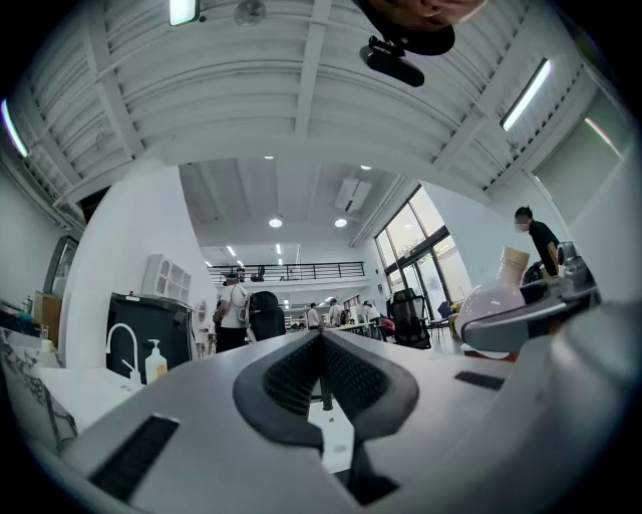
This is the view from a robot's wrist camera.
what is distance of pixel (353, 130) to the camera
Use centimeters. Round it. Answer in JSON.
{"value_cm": 133}
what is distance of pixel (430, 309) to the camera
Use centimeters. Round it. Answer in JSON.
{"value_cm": 409}
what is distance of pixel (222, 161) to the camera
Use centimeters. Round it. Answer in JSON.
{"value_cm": 408}
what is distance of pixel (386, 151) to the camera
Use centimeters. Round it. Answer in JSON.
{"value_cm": 142}
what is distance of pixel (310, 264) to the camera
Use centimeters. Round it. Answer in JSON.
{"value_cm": 719}
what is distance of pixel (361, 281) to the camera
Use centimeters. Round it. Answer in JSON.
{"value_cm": 720}
